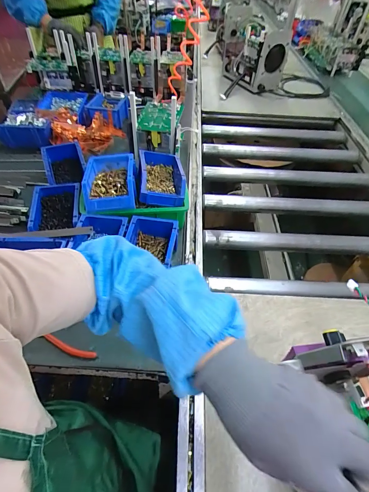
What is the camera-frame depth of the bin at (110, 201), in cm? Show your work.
Opposite edges: (108, 155), (108, 212)
Real span parallel to the image plane ≈ 13.0 cm
Span in the image = 212 - 155 = 57 px
Focal length ≈ 270 px
Depth = focal length · real span / span in the image = 270 · 13.0 / 57 = 61.6 cm
